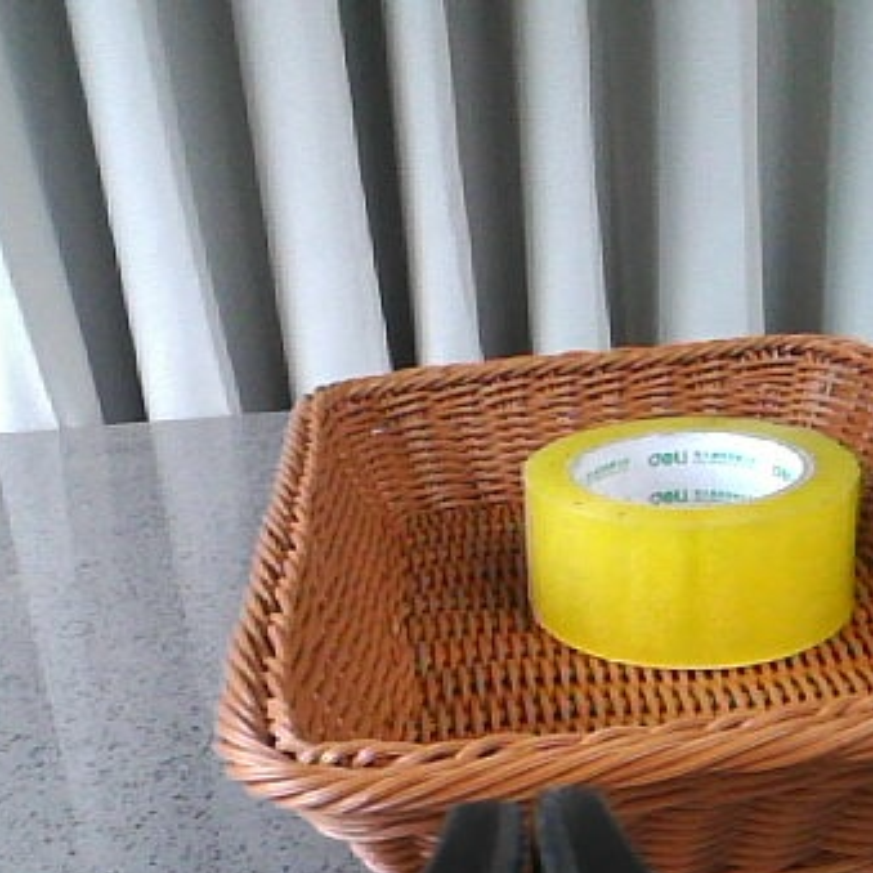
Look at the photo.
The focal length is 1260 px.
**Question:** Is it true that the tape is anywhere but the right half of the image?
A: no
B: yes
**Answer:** A

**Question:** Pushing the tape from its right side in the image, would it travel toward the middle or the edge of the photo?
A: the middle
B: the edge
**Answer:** A

